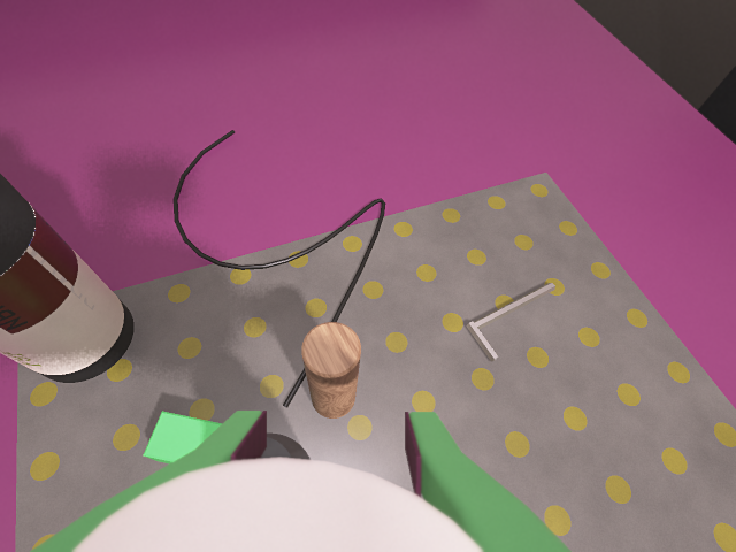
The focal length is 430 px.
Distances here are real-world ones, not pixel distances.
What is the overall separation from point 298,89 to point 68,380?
302 millimetres

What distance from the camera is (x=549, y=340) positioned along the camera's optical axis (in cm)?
28.3

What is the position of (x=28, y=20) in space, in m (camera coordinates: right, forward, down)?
(-0.345, 0.434, -0.260)

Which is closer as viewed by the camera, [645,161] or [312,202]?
[312,202]

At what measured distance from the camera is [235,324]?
0.276m

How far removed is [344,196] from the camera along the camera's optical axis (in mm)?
338

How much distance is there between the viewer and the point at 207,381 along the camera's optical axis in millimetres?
256

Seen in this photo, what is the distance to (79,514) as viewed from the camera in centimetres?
21.8

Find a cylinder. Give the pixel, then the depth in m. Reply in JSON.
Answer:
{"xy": [331, 367], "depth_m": 0.184}

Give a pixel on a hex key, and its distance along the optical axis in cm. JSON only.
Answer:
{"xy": [503, 313], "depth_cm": 28.5}

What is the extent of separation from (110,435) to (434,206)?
262 millimetres

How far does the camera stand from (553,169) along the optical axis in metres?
0.367

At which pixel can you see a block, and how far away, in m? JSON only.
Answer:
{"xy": [177, 436], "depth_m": 0.219}

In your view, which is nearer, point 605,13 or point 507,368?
point 507,368

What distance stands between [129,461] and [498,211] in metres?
0.297

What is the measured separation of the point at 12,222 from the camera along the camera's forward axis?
0.169m

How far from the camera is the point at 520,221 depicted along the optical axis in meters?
0.334

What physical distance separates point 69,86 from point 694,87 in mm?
2043

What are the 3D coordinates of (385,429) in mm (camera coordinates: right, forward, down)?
(10, 248, 89)

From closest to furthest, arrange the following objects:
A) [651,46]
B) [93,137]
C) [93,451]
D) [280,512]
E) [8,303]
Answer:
1. [280,512]
2. [8,303]
3. [93,451]
4. [93,137]
5. [651,46]
